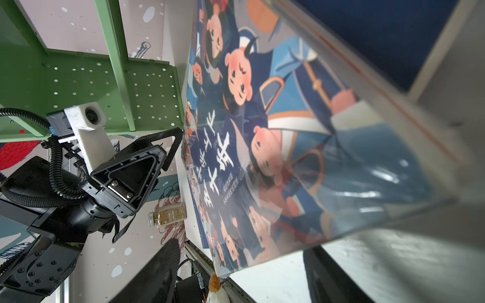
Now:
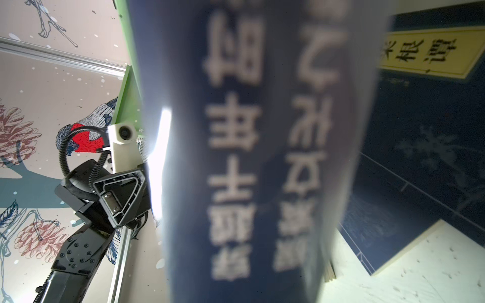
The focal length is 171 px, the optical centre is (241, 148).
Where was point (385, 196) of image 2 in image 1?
hidden
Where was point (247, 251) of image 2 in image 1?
moved
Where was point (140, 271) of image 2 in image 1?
[92, 286]
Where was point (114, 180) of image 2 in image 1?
moved
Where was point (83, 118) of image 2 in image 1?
out of view
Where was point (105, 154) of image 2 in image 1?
moved
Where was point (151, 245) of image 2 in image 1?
[100, 255]
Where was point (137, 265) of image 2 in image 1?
[87, 281]
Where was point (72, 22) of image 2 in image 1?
out of view
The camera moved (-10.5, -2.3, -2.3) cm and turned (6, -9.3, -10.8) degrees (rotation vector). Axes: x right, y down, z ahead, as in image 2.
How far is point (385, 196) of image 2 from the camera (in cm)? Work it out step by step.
Match in image 1: hidden, so can't triangulate
Depth ≈ 16.7 cm
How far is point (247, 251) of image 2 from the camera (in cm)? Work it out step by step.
Match in image 1: it moved, so can't triangulate
Depth ≈ 7.5 cm
